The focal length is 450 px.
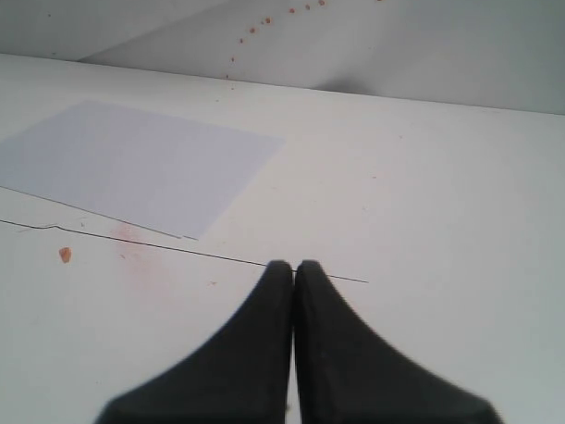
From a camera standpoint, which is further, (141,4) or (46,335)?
(141,4)

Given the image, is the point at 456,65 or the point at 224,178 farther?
the point at 456,65

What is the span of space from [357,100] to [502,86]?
20.0 cm

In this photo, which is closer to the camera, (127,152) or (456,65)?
(127,152)

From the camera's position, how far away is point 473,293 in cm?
36.4

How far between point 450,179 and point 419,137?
0.327ft

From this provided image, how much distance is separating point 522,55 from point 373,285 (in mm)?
433

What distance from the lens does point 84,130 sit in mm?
571

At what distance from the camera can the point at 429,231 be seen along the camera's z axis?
42.4 cm

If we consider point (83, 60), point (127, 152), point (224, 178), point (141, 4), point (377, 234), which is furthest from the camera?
point (83, 60)

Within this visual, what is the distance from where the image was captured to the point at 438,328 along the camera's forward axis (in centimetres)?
33.6

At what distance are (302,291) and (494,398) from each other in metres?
0.25

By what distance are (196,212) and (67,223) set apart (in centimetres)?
11.6

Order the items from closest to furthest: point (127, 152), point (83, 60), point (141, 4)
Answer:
point (127, 152)
point (141, 4)
point (83, 60)

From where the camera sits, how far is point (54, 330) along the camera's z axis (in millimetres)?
328

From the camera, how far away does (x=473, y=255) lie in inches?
15.67

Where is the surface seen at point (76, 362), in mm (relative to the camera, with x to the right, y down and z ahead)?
(-135, 98, 308)

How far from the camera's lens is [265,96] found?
2.212ft

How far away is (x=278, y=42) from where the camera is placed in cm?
66.7

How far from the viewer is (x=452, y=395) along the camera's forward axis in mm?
59

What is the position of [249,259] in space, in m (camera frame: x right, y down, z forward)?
(-0.028, 0.040, 0.388)

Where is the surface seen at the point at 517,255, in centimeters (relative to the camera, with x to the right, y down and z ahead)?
(20.4, 3.7, 40.0)

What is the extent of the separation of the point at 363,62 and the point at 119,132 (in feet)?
1.16
